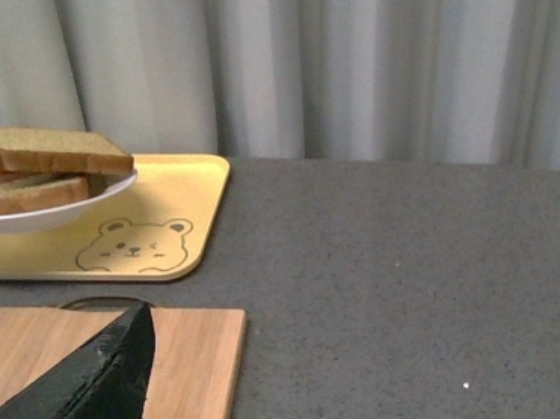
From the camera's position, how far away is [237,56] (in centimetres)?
71.9

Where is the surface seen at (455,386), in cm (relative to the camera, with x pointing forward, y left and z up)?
(43.8, -12.9, -13.1)

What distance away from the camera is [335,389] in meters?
0.443

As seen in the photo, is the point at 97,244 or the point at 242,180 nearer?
the point at 97,244

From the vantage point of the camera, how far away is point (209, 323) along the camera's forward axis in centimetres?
49.0

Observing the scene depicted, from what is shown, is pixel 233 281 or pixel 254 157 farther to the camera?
pixel 254 157

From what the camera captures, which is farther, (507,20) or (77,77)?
(77,77)

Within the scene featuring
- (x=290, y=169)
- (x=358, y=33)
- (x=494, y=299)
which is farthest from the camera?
(x=290, y=169)

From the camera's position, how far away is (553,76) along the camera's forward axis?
69.0cm

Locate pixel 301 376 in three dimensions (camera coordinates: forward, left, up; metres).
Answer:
(0.457, -0.017, -0.125)

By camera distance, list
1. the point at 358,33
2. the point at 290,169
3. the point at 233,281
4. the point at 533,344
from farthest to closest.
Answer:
the point at 290,169 → the point at 358,33 → the point at 233,281 → the point at 533,344

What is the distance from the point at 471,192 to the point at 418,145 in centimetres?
12.3

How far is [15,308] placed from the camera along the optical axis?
1.720 ft

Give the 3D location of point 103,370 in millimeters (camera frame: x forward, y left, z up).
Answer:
(85, 24, -22)

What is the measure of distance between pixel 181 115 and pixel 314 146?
0.176 m

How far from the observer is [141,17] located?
0.672 m

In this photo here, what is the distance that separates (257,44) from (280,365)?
15.29 inches

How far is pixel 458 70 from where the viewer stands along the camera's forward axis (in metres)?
0.693

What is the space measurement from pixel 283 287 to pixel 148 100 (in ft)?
1.031

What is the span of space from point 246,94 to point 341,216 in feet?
0.682

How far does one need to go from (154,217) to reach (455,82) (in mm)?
382

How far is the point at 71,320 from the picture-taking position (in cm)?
50.8

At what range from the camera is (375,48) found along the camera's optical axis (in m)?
0.683
